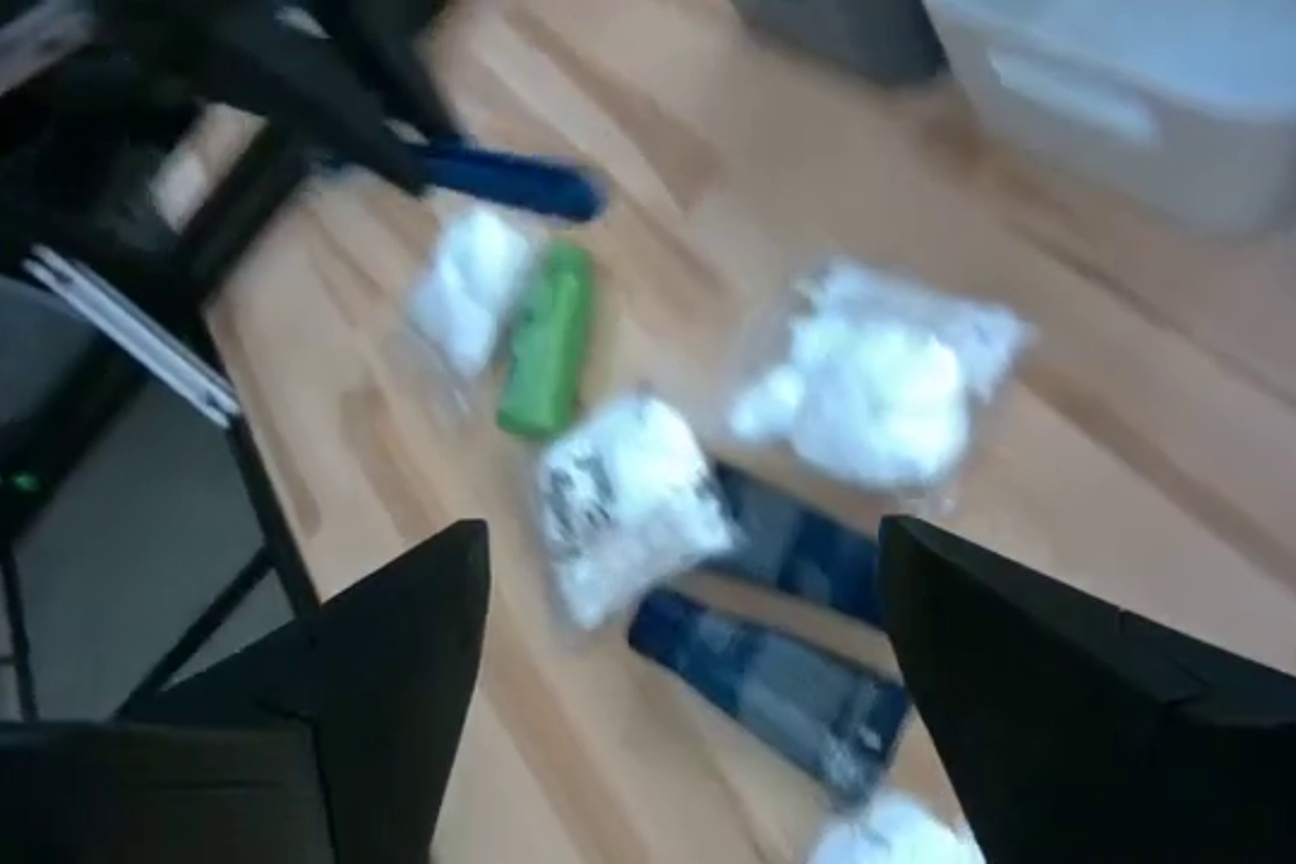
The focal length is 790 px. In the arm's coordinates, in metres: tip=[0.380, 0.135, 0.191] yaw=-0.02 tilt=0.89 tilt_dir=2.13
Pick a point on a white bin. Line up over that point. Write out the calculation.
White bin: at (1186, 97)
Spot straight below the gripper: (980, 652)
Gap right in the image ≈ 0.084 m
Gap up in the image ≈ 0.133 m
Image right, in the arm's axes = (cos(yaw), sin(yaw)) = (cos(-0.02), sin(-0.02)) = (1.000, -0.020)
Image up, in the arm's axes = (-sin(yaw), cos(yaw)) = (0.020, 1.000)
Move = gap right · image right + gap up · image up = 0.084 · (1.000, -0.020) + 0.133 · (0.020, 1.000) = (0.087, 0.131) m
New position = tip + move = (0.380, 0.135) + (0.087, 0.131) = (0.467, 0.266) m
Length of the move = √(0.087² + 0.131²) = 0.157 m
Lined up to begin with (within 0.02 m)? 0.157 ≥ 0.02, so no
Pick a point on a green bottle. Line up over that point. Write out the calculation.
Green bottle: at (550, 332)
Spot straight below the gripper: (980, 652)
Gap right in the image ≈ -0.161 m
Gap up in the image ≈ 0.148 m
Image right, in the arm's axes = (cos(yaw), sin(yaw)) = (cos(-0.02), sin(-0.02)) = (1.000, -0.020)
Image up, in the arm's axes = (-sin(yaw), cos(yaw)) = (0.020, 1.000)
Move = gap right · image right + gap up · image up = -0.161 · (1.000, -0.020) + 0.148 · (0.020, 1.000) = (-0.158, 0.151) m
New position = tip + move = (0.380, 0.135) + (-0.158, 0.151) = (0.222, 0.286) m
Length of the move = √((-0.158)² + 0.151²) = 0.219 m
Lined up to begin with (within 0.02 m)? 0.219 ≥ 0.02, so no
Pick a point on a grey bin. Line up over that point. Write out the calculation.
Grey bin: at (865, 34)
Spot straight below the gripper: (980, 652)
Gap right in the image ≈ -0.002 m
Gap up in the image ≈ 0.231 m
Image right, in the arm's axes = (cos(yaw), sin(yaw)) = (cos(-0.02), sin(-0.02)) = (1.000, -0.020)
Image up, in the arm's axes = (-sin(yaw), cos(yaw)) = (0.020, 1.000)
Move = gap right · image right + gap up · image up = -0.002 · (1.000, -0.020) + 0.231 · (0.020, 1.000) = (0.003, 0.231) m
New position = tip + move = (0.380, 0.135) + (0.003, 0.231) = (0.383, 0.366) m
Length of the move = √(0.003² + 0.231²) = 0.231 m
Lined up to begin with (within 0.02 m)? 0.231 ≥ 0.02, so no
